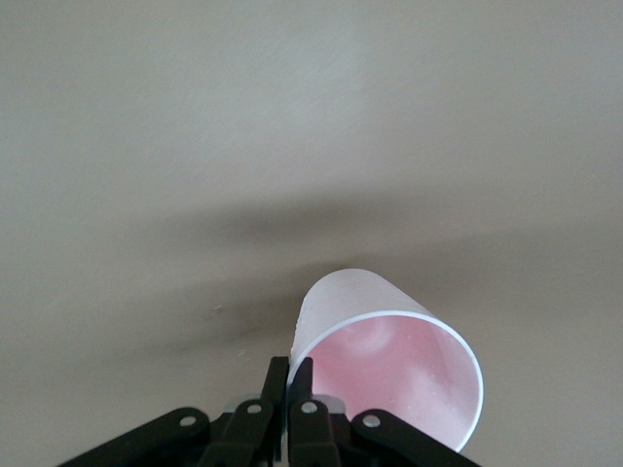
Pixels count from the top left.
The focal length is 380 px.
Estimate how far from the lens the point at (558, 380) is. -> 0.309 metres
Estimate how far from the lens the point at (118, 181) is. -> 0.253 metres
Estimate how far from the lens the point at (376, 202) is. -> 0.266 metres
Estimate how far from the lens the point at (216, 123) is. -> 0.248 metres
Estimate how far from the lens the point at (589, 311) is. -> 0.296 metres
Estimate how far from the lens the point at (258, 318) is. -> 0.282 metres
